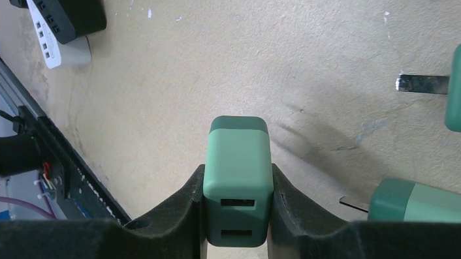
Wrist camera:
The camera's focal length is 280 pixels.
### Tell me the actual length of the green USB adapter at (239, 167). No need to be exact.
6 cm

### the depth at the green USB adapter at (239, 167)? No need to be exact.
11 cm

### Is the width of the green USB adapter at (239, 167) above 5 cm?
no

